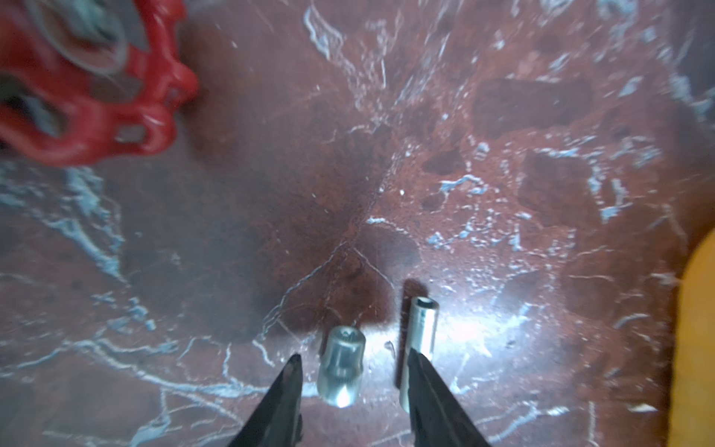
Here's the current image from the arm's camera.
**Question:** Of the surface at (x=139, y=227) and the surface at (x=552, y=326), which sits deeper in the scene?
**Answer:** The surface at (x=552, y=326).

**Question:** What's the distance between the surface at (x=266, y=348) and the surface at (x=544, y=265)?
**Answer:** Approximately 13.1 cm.

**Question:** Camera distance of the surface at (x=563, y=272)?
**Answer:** Approximately 11.7 cm.

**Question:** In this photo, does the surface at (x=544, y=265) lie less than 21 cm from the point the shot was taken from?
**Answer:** Yes.

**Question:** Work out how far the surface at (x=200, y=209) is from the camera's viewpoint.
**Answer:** Approximately 9.9 cm.

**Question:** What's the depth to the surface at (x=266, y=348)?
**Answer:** Approximately 11.1 cm.

